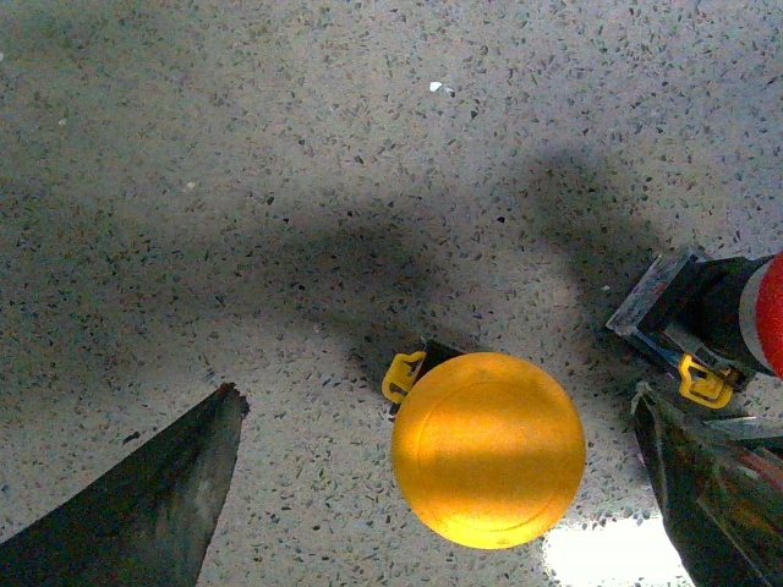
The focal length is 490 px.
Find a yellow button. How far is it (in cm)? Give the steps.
Location: (488, 448)
Edges: (477, 353), (498, 548)
Apparent size = √((498 - 477)² + (548 - 353)²) = 196 px
Actual size ≈ 3.7 cm
Depth = focal length · actual size / apparent size = 490 · 3.7 / 196 = 9.2 cm
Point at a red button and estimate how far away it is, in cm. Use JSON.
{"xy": [770, 311], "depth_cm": 9.5}
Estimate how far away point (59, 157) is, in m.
0.184
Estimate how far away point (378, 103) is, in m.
0.181
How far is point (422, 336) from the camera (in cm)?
17.1
